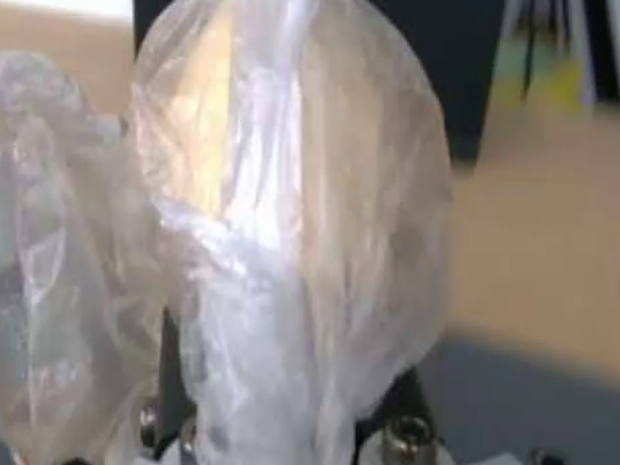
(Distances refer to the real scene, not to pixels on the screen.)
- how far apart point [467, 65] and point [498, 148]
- 7.4 centimeters
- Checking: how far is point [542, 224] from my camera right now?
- 35.9 centimeters
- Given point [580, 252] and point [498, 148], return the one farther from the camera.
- Point [498, 148]
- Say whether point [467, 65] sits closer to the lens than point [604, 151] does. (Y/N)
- Y
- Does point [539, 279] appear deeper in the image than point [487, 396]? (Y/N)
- Y
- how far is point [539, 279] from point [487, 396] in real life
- 10.3 centimeters
